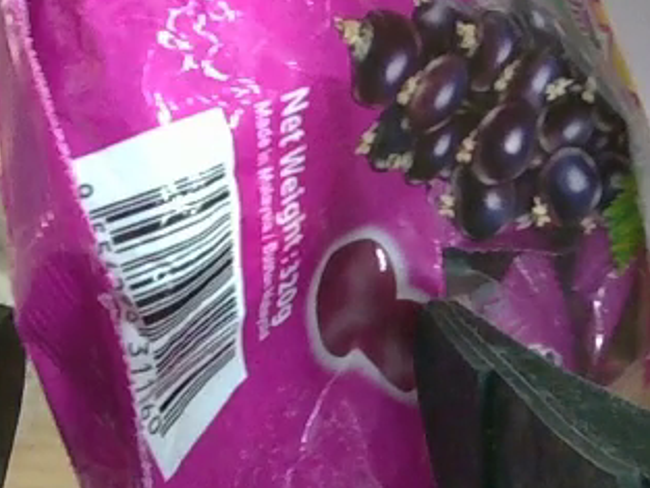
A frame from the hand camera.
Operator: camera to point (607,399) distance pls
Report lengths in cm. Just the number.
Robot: 10.0
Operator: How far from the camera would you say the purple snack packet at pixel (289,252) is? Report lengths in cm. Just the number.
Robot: 12.4
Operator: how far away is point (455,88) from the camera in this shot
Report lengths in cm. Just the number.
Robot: 14.1
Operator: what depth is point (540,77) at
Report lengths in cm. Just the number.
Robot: 15.5
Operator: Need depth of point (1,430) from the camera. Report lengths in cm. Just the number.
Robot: 13.1
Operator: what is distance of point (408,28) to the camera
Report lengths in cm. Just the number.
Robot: 13.2
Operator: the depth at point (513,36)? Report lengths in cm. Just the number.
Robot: 15.0
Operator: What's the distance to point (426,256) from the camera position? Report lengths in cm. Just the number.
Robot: 14.4
